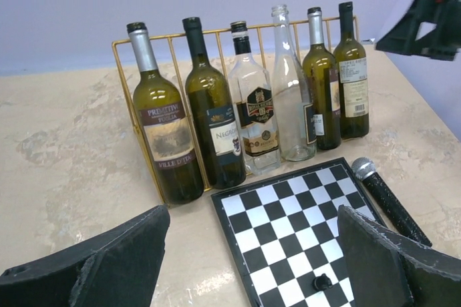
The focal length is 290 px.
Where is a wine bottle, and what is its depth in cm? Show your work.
Location: (319, 63)
Edge pixels: (309, 80), (337, 75)
Size in pixels = sqrt((337 - 309)**2 + (80 - 75)**2) = 28 px
Real size ~ 5.9 cm
Distance = focal length * real size / size in pixels = 290 * 5.9 / 28 = 61.1 cm
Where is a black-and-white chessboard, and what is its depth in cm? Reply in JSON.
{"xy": [276, 213], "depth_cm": 54.6}
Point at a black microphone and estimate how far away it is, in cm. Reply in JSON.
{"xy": [367, 175], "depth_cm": 62.6}
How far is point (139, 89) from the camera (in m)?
0.43
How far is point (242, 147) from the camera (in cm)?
55.8
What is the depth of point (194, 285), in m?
0.47
